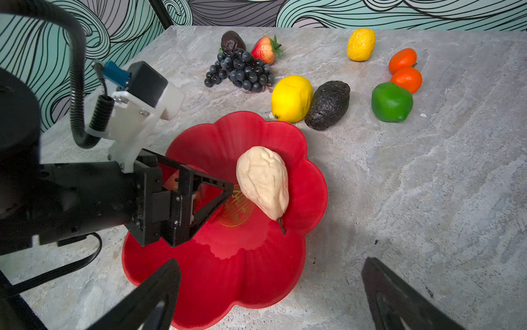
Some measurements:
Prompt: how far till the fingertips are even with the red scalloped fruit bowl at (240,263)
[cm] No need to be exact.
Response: 9 centimeters

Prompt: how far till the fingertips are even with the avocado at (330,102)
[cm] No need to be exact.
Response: 22 centimeters

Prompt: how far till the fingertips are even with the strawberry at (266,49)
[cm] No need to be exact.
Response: 40 centimeters

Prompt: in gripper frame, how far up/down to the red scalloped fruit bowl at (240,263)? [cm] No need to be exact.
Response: 11 centimeters down

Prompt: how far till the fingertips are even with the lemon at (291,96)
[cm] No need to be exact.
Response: 24 centimeters

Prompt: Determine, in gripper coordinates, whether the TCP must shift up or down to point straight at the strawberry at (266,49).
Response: Up

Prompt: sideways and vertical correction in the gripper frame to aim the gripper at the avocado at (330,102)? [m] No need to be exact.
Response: 0.09 meters to the right, then 0.04 meters up

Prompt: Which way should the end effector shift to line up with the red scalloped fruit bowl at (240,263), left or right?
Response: Left

